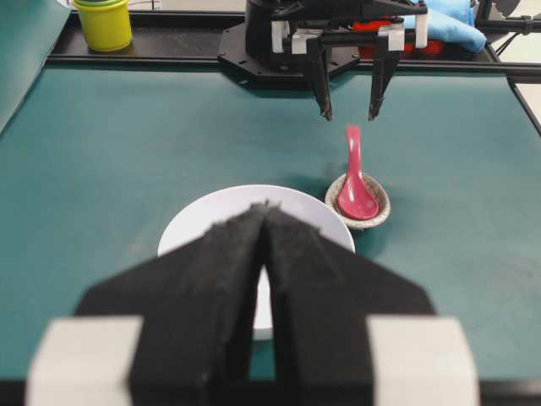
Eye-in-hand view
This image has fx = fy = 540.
Who's farther from the camera here, pixel (x=499, y=94) or pixel (x=473, y=177)?
Pixel (x=499, y=94).
How far back is pixel (x=494, y=13) relative to pixel (x=39, y=254), as seen by the camera?
0.41 m.
From this vantage point, how far off is pixel (x=93, y=250)?
0.53 m.
Distance of pixel (x=379, y=201) from the lens?
0.55 m.
Give me the range from the camera to pixel (x=373, y=124).
0.70 m.
Compute the norm of the vector from pixel (x=473, y=177) to pixel (x=93, y=250).
0.42 m.
